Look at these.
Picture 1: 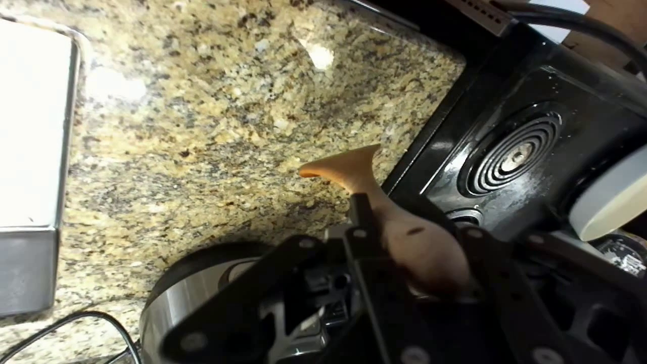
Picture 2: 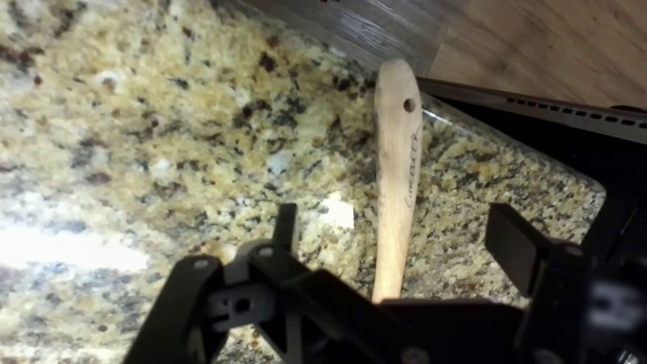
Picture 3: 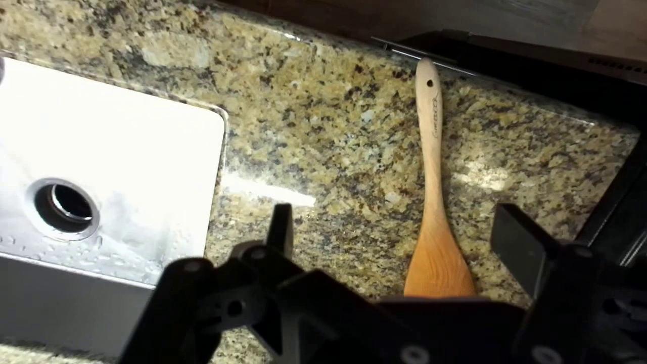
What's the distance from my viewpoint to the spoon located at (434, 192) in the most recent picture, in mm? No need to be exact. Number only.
368
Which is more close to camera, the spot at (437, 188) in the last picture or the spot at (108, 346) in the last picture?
spot at (437, 188) in the last picture
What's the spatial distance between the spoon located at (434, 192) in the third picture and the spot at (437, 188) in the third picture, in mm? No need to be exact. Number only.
5
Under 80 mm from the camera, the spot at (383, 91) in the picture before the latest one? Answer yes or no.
No.
